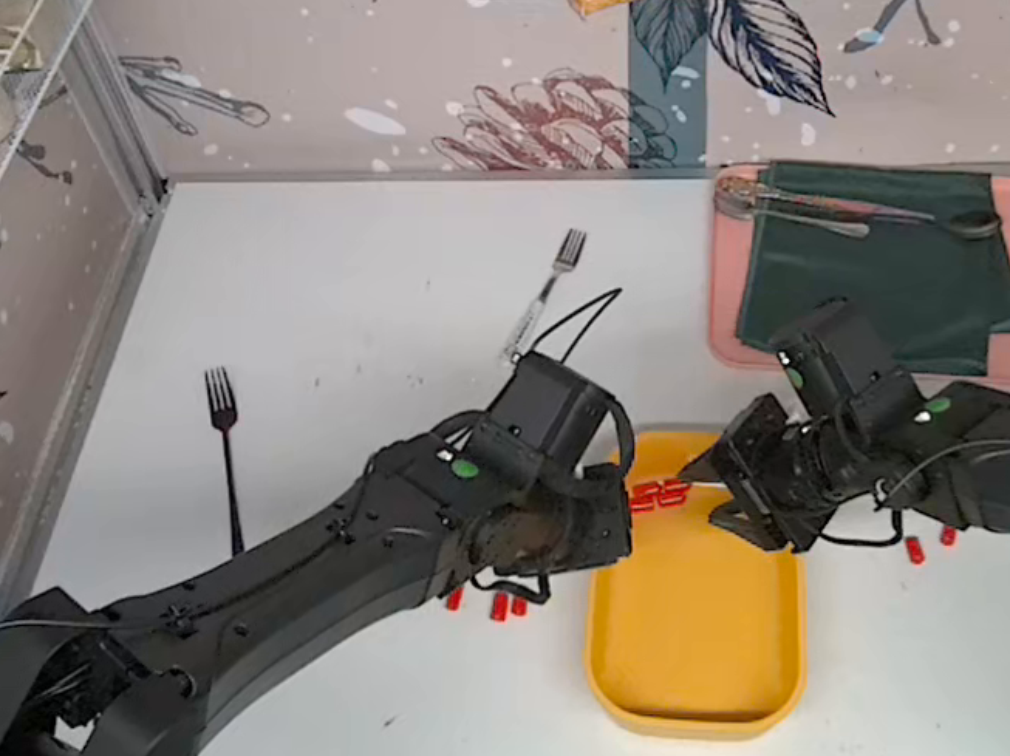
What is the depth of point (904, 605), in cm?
92.7
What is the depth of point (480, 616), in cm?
91.9
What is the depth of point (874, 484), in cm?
68.3
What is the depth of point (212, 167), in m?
1.271
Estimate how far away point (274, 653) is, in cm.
49.4
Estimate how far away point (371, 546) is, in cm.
55.8
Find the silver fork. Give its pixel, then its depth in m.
(569, 255), 1.158 m
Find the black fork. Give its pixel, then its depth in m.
(218, 384), 1.051 m
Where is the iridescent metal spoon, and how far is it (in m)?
(746, 198), 1.205 m
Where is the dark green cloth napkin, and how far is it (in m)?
(832, 252), 1.168 m
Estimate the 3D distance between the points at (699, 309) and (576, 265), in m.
0.138
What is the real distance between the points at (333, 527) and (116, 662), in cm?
11.8
